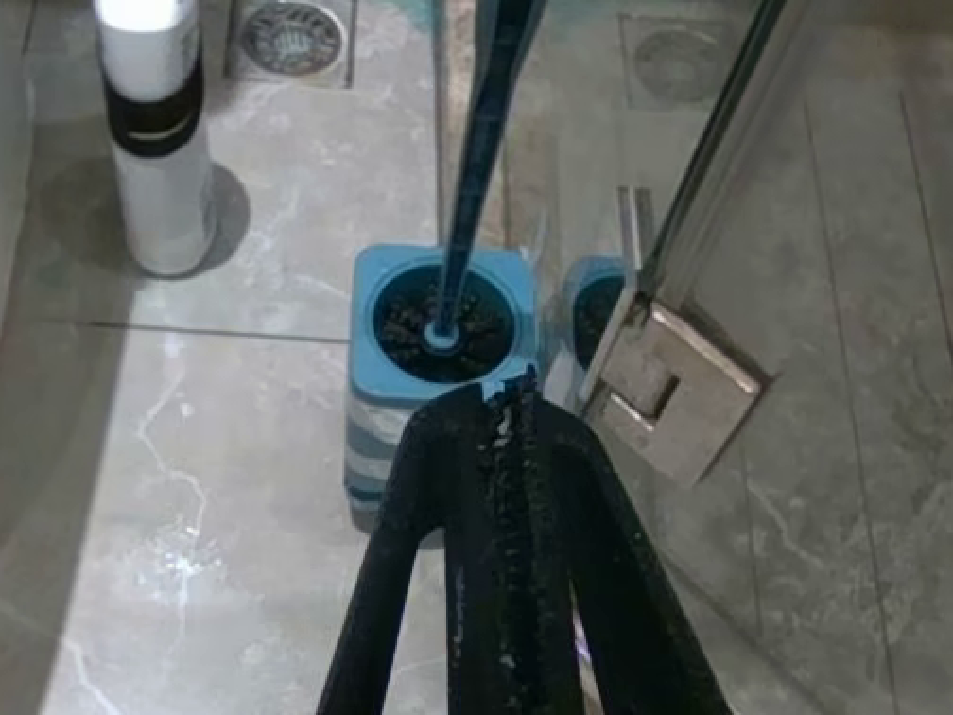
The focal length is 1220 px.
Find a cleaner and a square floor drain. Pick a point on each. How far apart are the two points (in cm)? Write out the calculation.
Cleaner: pixel (148, 17), depth ≈ 65.1 cm
Square floor drain: pixel (290, 27), depth ≈ 94.3 cm
Offset in the image plane ≈ 12.1 cm
Depth offset = 94.3 - 65.1 = 29.2 cm
Distance = √(offset in the image plane² + depth offset²) = √(12.1² + 29.2²) = 31.6 cm
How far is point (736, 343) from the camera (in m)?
0.442
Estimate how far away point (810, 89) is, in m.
0.351
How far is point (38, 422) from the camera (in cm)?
78.4
